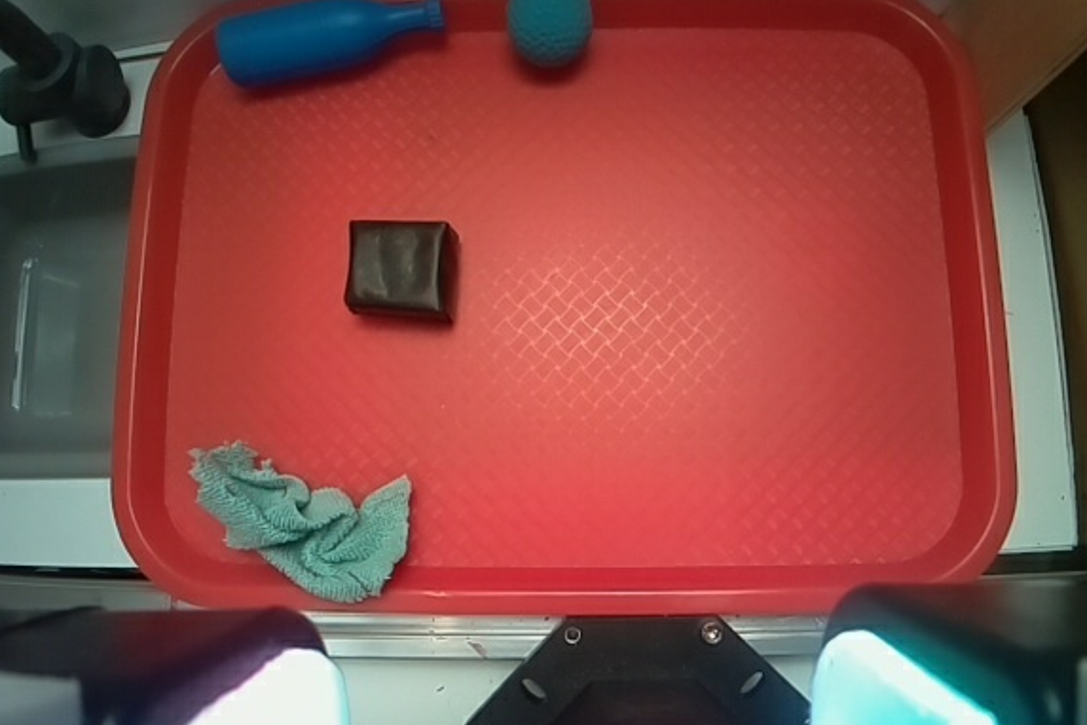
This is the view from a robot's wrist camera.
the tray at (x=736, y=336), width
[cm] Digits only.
27.5
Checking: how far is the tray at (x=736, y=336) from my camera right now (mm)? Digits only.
310
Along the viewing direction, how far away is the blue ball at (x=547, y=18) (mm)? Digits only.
301
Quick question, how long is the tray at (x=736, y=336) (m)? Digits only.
0.438
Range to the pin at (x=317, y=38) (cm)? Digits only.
30.9
